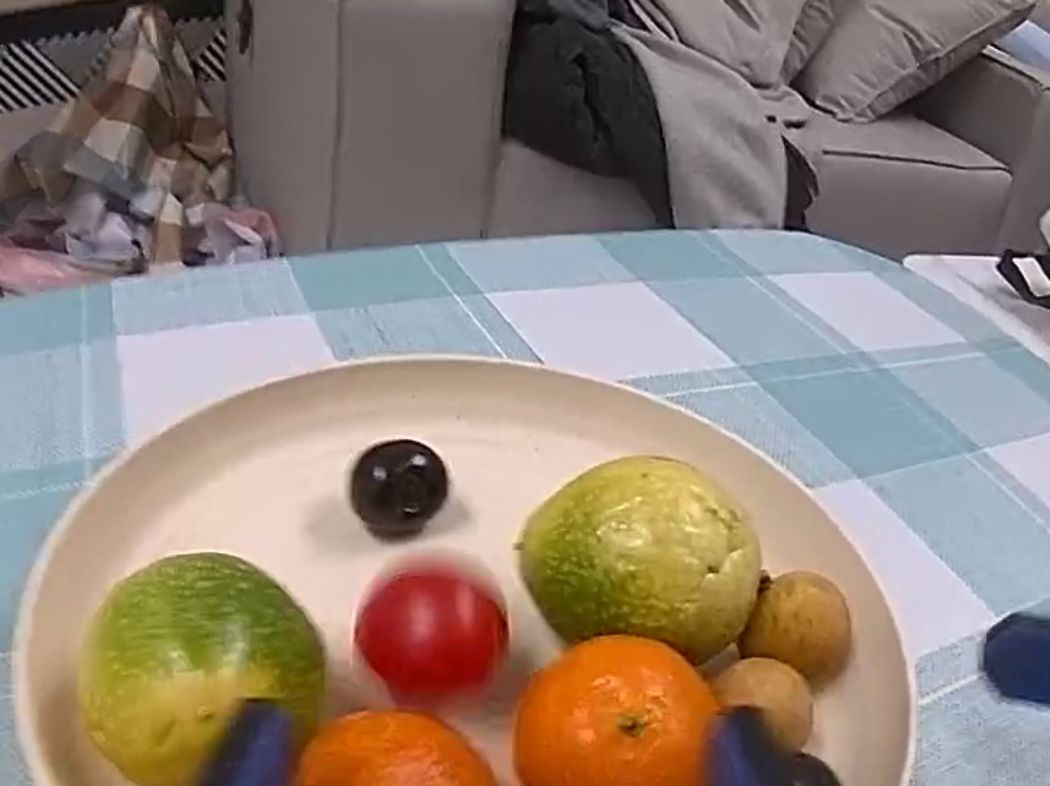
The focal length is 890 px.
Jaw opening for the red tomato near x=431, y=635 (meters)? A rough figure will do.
0.03 meters
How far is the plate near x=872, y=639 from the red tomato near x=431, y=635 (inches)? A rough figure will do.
4 inches
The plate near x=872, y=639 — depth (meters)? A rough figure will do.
0.19 meters
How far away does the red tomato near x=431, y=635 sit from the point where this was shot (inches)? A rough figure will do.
7 inches
